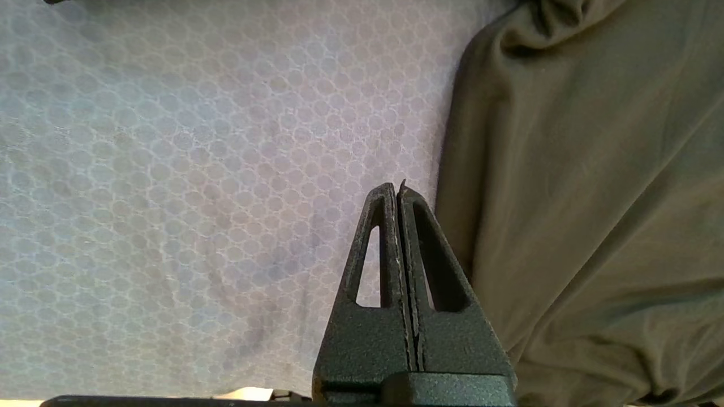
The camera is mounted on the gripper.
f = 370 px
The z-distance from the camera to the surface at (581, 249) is 20.2 centimeters.
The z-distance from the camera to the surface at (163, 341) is 17.2 centimeters.
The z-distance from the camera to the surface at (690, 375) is 29.5 centimeters.
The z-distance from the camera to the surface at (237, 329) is 17.8 centimeters.
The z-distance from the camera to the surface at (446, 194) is 18.3 centimeters.
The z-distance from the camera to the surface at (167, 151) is 14.2 centimeters.
